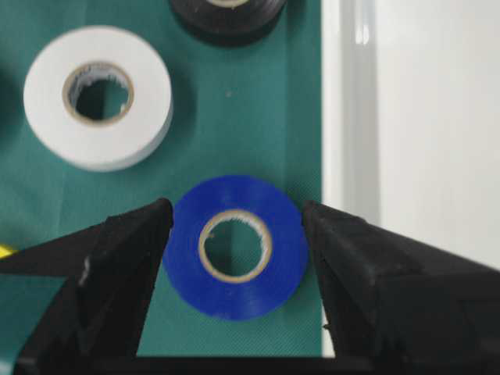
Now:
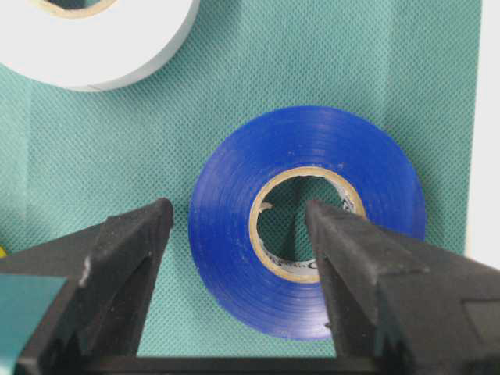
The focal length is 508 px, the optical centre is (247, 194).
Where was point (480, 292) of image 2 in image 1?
on the gripper
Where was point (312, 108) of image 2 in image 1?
[236, 176]
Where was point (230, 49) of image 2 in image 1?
[189, 146]
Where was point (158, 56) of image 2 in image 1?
[146, 147]
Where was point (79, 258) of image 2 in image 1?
on the gripper
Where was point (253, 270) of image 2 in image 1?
[201, 274]
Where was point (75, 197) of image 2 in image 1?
hidden
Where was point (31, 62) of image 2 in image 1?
[72, 150]
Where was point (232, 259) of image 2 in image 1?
[188, 267]
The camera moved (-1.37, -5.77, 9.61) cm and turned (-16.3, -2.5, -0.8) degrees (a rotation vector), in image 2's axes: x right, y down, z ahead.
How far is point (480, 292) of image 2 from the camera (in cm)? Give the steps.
In image 1: it moves with the camera, so can't triangulate
Depth ≈ 8.2 cm
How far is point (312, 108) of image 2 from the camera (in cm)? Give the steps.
In image 1: (236, 176)
Lens distortion: small
Without the rotation = (236, 176) rotated by (16.3, 2.5, 0.8) degrees = (260, 26)
Parallax in y = 26 − 108 = -82 px
Pixels from centre = 26 − 194 = -168 px
Depth = (focal length × move down − pixels from centre × move ahead) ÷ parallax = (508 × (-5.77) − (-168) × 9.61) ÷ (-82) = (-2931.16 − (-1614.48)) ÷ (-82) = -1316.68 ÷ (-82) = 16.1 cm
